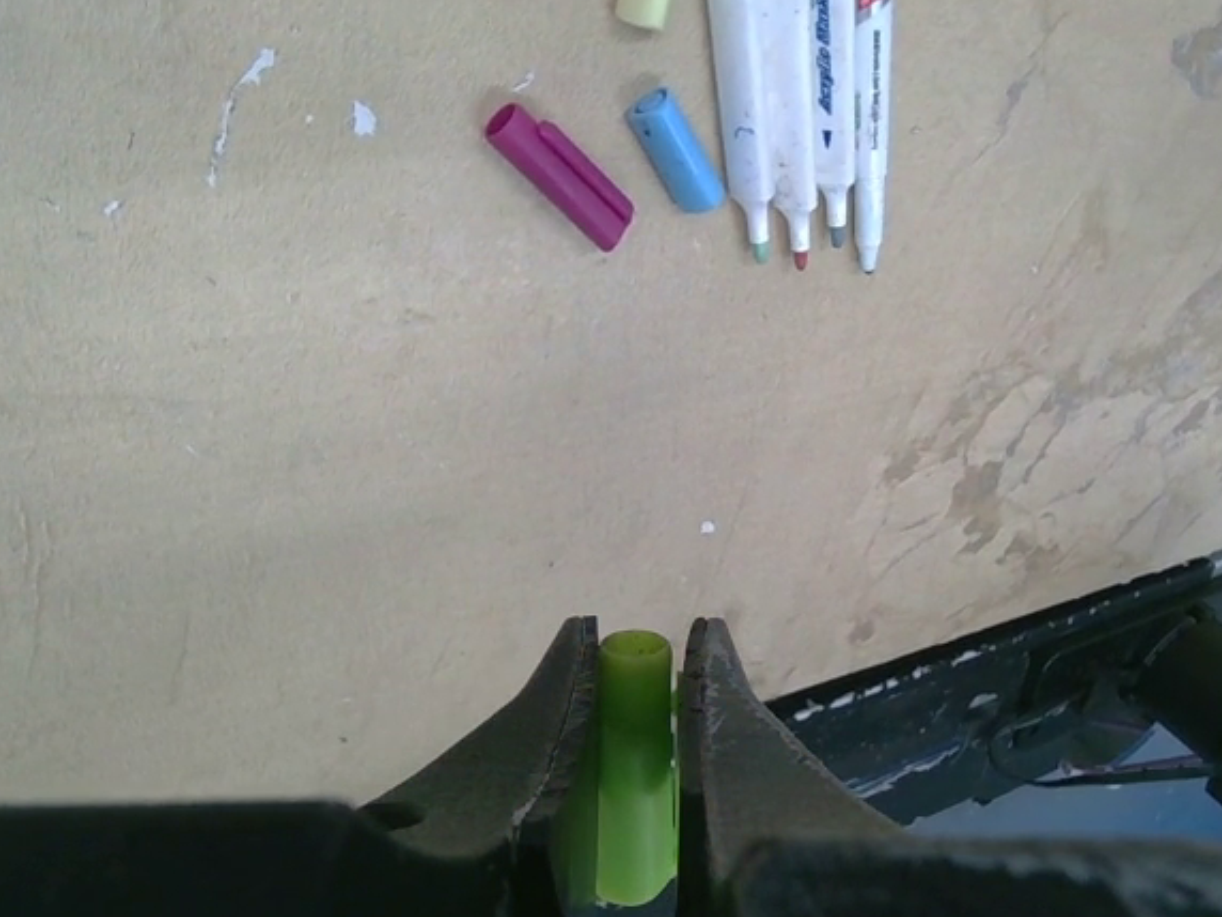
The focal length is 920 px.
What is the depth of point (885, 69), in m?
0.240
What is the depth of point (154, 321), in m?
0.200
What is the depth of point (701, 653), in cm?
12.3
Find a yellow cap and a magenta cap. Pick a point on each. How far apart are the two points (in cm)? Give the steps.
Yellow cap: pixel (644, 5), depth ≈ 20.4 cm
Magenta cap: pixel (530, 142), depth ≈ 20.8 cm
Gap in the image plane ≈ 3.9 cm
Depth gap = 20.8 − 20.4 = 0.4 cm
Distance = √(gap in the image plane² + depth gap²) = √(3.9² + 0.4²) = 3.9 cm
